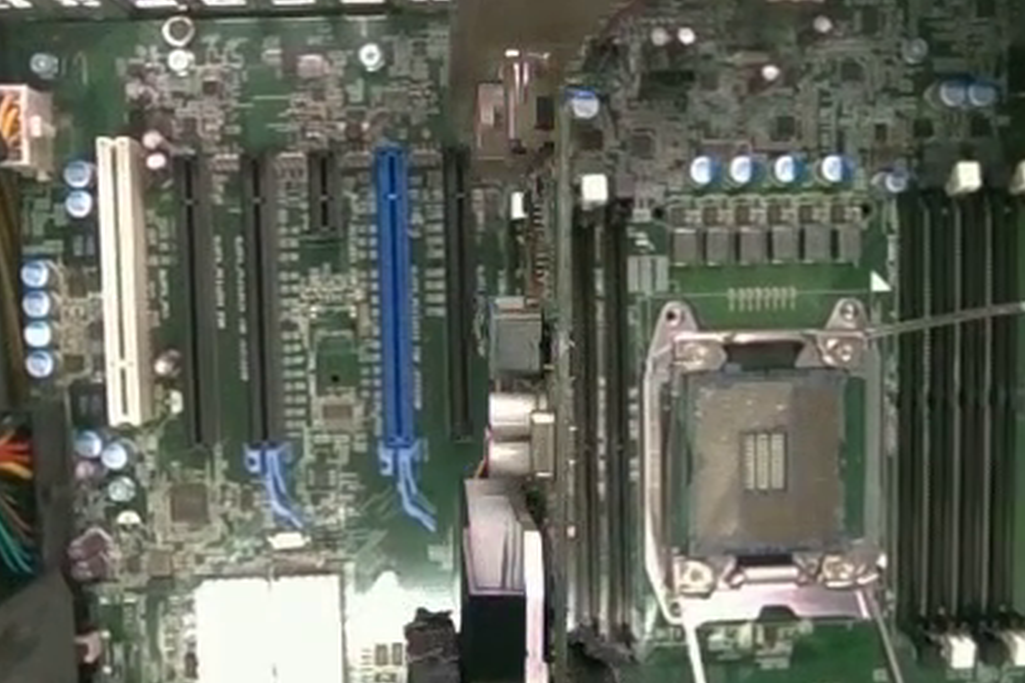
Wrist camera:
Q: To slide the processor socket at [768, 466] horizontally in the image until it touches the gpu at [497, 621], which way does the processor socket at [768, 466] move, right or left?
A: left
Q: Split the photo with one vertical cut so the gpu at [497, 621] and the processor socket at [768, 466] land in different parts: is the processor socket at [768, 466] in the left or right part?
A: right
